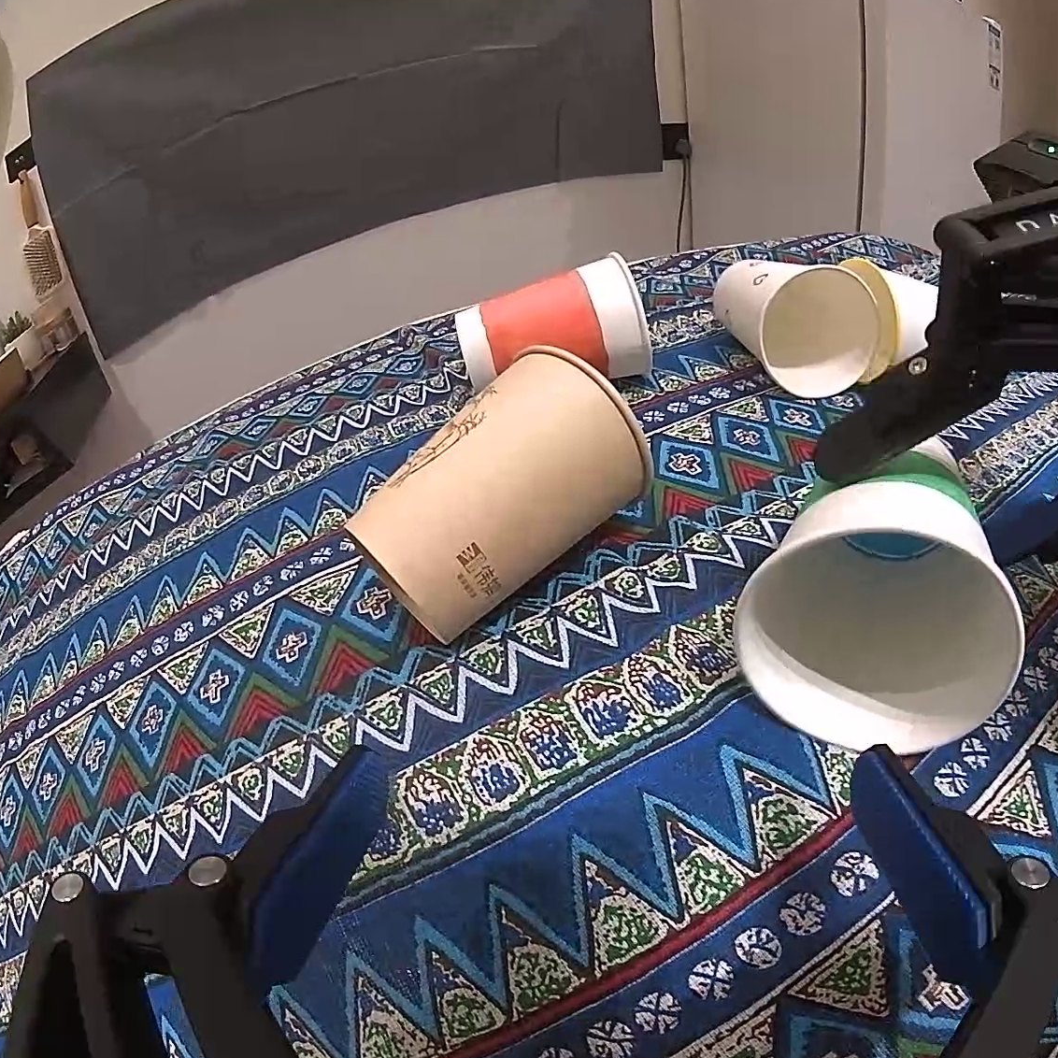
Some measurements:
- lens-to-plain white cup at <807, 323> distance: 0.267 m
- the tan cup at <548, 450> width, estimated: 0.054 m
